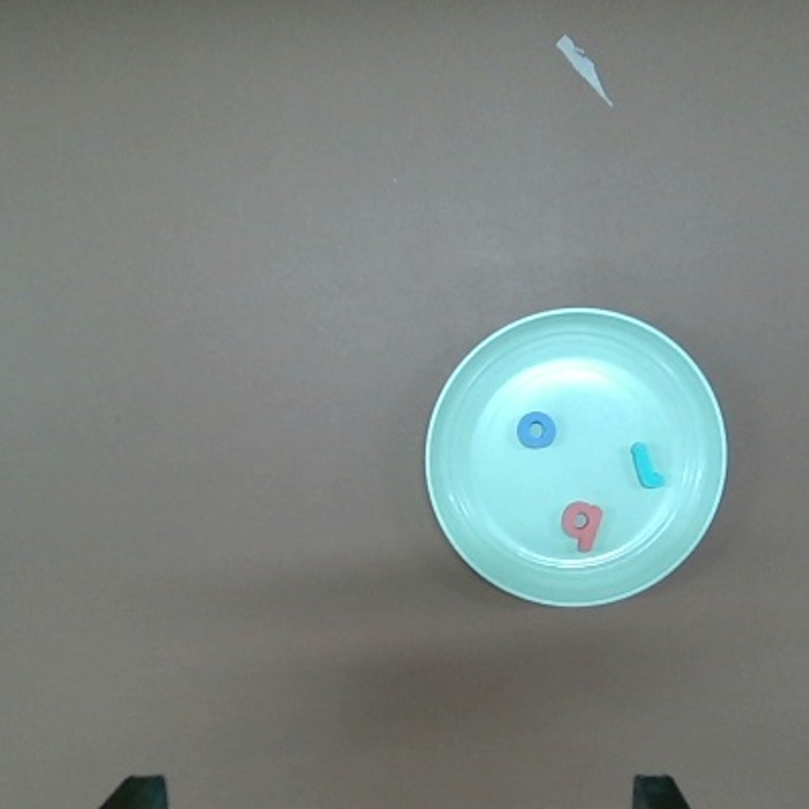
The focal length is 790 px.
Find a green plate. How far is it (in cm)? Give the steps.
Pixel: (574, 457)
Edges: (426, 457), (724, 457)
Size in pixels = 724 - 426 = 298 px
Actual size: about 19.6 cm
Depth = focal length * actual size / size in pixels = 790 * 19.6 / 298 = 52.0 cm
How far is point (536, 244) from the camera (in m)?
0.53
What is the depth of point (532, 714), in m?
0.57
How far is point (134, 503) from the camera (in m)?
0.55
